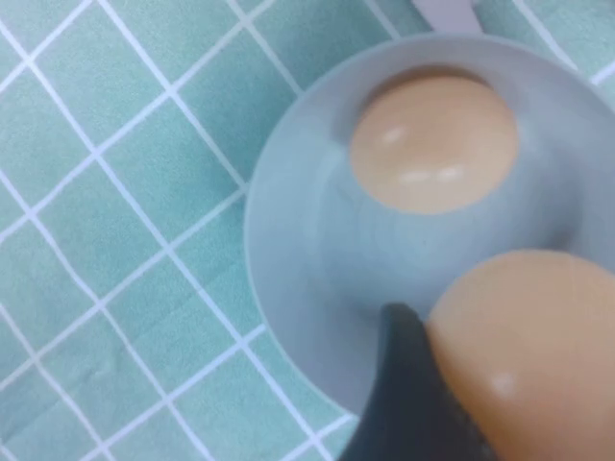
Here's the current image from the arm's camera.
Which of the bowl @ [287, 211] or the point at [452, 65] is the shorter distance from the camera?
The point at [452, 65] is closer to the camera.

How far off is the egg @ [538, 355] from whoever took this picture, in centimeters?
I'd say 9.3 cm.

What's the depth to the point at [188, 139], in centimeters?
It's roughly 23.1 cm from the lens.

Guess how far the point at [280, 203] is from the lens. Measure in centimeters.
Looks like 20.1 cm.

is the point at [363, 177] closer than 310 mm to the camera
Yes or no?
yes

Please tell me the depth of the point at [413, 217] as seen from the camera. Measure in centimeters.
Looks like 21.4 cm.

